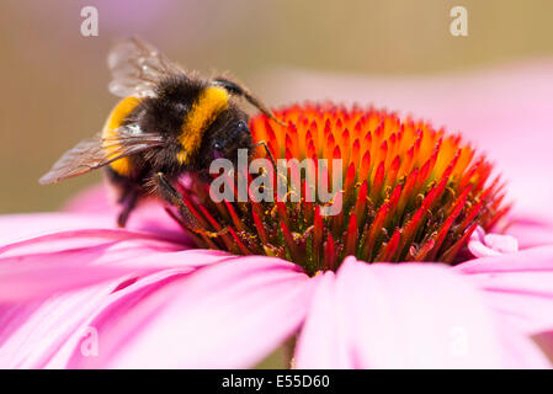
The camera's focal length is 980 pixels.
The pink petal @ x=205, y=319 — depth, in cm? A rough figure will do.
7cm

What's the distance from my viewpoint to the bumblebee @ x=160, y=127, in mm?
97mm

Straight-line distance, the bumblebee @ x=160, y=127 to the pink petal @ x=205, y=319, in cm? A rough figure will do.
3cm

